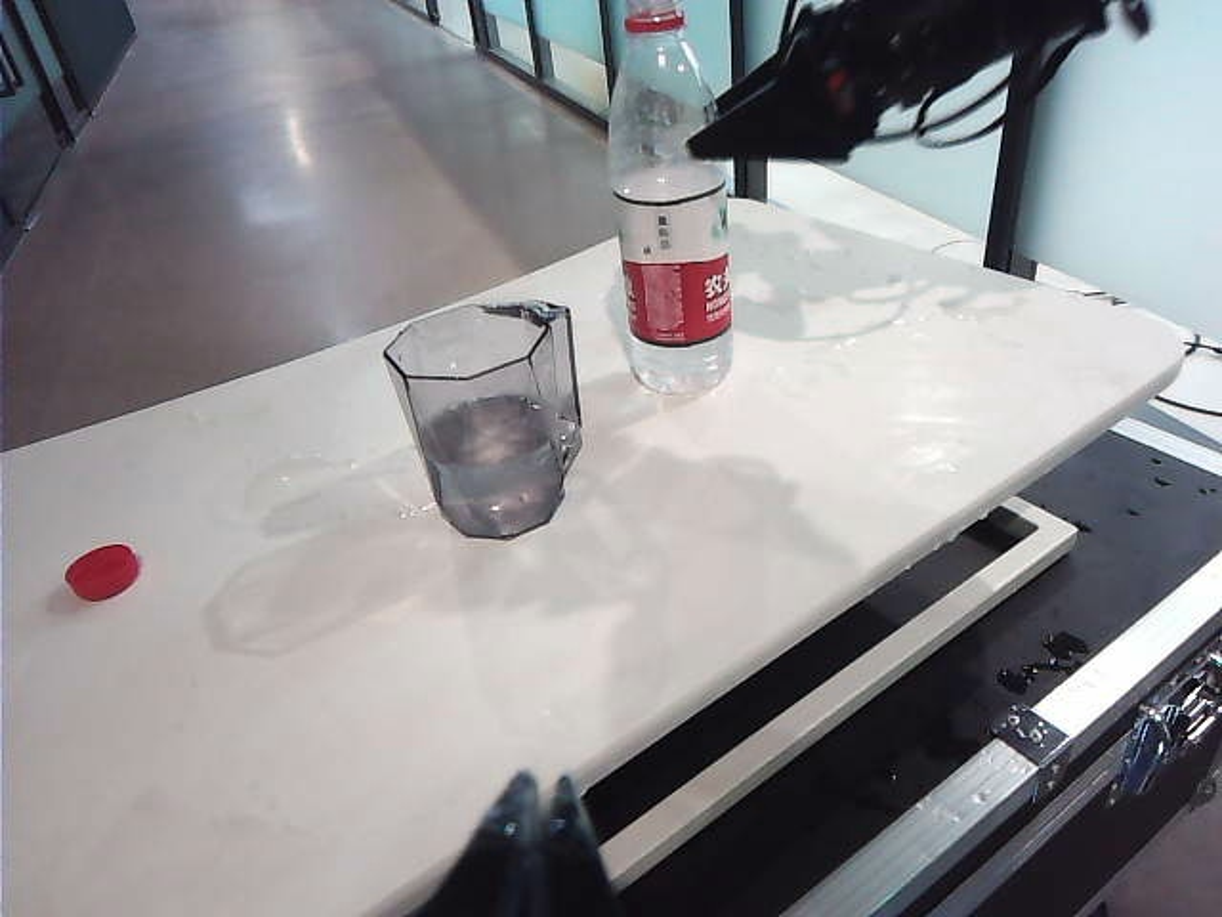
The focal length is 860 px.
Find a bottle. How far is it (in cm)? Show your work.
Pixel: (669, 191)
Endpoints: (617, 201), (725, 189)
Apparent size = sqrt((725 - 617)^2 + (201 - 189)^2) = 109 px
Physical size ≈ 6.2 cm
Depth = focal length * physical size / apparent size = 860 * 6.2 / 109 = 48.9 cm
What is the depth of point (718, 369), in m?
0.56
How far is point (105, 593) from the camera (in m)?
0.45
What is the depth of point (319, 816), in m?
0.33
